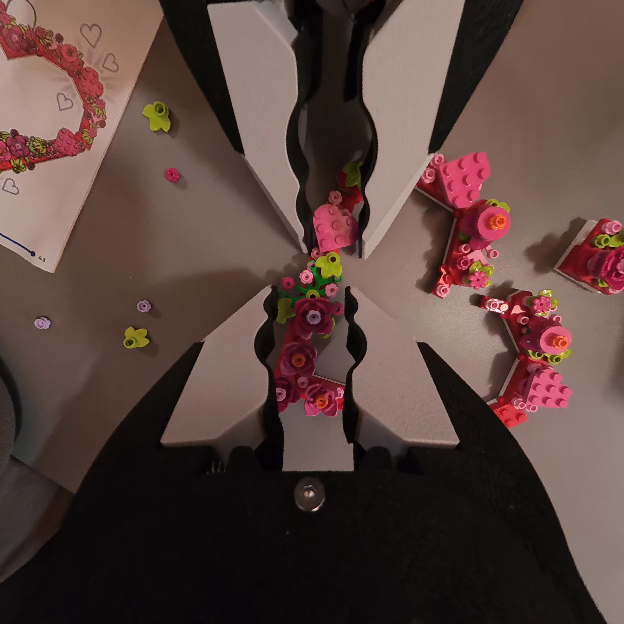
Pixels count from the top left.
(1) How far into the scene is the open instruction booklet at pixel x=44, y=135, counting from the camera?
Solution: Approximately 0.149 m.
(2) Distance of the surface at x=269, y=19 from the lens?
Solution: About 0.075 m from the camera.
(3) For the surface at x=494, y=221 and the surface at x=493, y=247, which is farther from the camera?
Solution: It's the surface at x=493, y=247.
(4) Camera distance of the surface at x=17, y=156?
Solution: Estimated at 0.151 m.
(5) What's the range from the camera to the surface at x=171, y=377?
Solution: Somewhere near 0.080 m.
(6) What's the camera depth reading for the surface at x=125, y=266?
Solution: Roughly 0.165 m.
